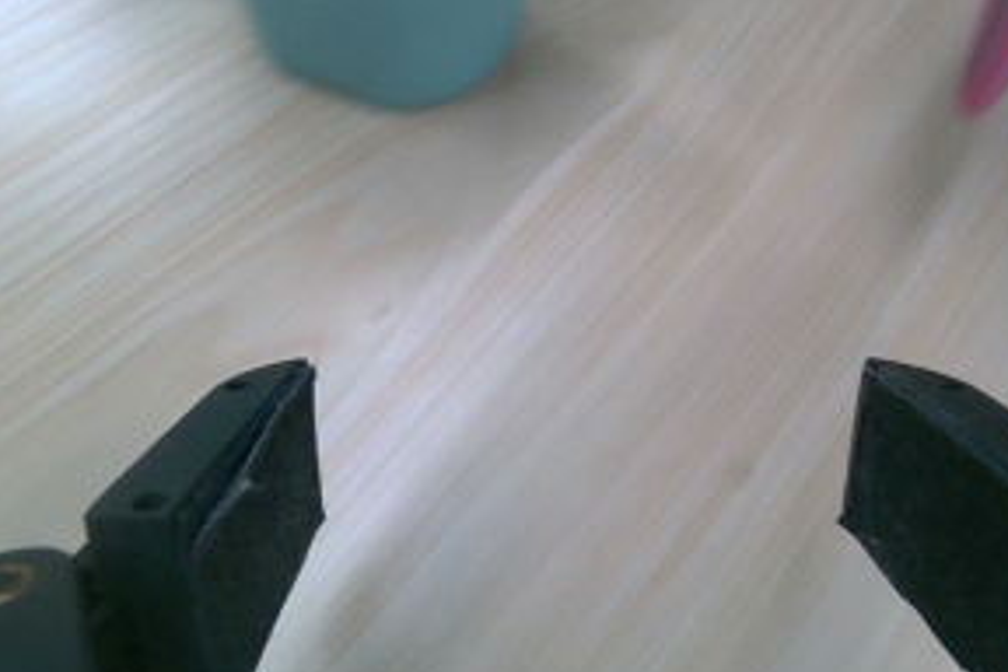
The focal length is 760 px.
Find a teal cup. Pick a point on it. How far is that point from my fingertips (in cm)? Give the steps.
Where the fingertips would meet: at (576, 407), depth: about 11.4 cm
Teal cup: at (383, 12), depth: about 16.5 cm
Ahead = object depth - fingertip depth = 16.5 - 11.4 = 5.1 cm
Right of the fingertips: about -3.8 cm
Down from the fingertips: about -8.3 cm
Straight-line distance = sqrt(ahead^2 + right^2 + down^2) = sqrt(5.1^2 + (-3.8)^2 + (-8.3)^2) = 10.5 cm
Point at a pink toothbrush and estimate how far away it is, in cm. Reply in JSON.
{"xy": [992, 78], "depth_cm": 23.2}
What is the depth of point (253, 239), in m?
0.17
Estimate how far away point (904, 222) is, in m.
0.20
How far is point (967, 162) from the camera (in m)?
0.22
